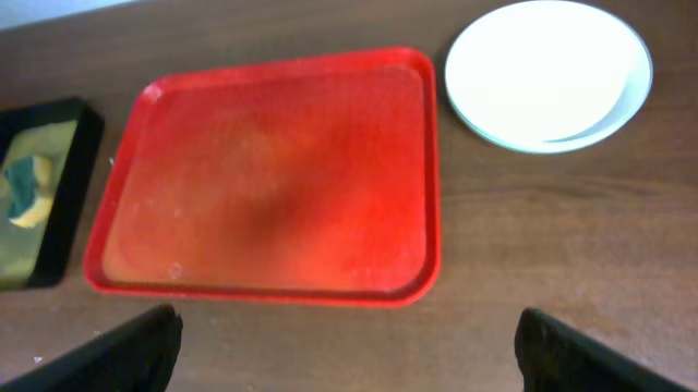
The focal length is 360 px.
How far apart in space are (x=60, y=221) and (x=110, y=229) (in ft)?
0.203

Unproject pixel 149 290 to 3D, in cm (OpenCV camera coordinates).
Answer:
(-21.8, 10.6, 39.1)

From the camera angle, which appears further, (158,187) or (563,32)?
(158,187)

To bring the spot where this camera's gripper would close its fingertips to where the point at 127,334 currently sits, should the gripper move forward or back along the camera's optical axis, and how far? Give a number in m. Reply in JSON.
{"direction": "back", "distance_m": 0.021}

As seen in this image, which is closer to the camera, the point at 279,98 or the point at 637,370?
the point at 637,370

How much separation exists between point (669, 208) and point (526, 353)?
1.074ft

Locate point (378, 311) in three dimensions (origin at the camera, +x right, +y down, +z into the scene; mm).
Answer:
(31, 111, 332)

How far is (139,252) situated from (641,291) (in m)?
0.509

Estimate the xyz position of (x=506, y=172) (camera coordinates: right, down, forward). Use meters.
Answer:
(0.162, -0.022, 0.356)

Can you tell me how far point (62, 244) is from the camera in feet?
1.431

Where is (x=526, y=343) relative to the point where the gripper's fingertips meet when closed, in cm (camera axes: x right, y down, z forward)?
(4.6, 0.3, -0.5)

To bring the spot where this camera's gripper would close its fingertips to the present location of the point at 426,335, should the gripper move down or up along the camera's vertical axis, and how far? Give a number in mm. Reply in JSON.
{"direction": "down", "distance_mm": 92}

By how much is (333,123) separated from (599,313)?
1.056 ft

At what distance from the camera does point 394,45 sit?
45.4cm

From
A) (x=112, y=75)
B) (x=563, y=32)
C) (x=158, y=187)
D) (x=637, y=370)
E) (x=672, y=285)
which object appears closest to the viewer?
(x=637, y=370)

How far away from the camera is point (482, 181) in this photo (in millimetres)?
359

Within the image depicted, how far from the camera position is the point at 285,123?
17.45 inches

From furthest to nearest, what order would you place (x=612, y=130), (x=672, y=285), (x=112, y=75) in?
1. (x=112, y=75)
2. (x=612, y=130)
3. (x=672, y=285)

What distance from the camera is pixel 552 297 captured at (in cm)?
30.4

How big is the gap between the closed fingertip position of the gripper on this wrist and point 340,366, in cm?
25.7

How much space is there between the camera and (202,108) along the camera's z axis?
0.486 m

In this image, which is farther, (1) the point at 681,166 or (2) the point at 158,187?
(2) the point at 158,187

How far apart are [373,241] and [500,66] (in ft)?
0.806

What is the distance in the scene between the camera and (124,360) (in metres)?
0.073

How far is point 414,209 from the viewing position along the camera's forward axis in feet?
1.190

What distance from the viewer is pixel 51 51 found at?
24.80 inches

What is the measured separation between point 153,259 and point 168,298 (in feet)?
0.179
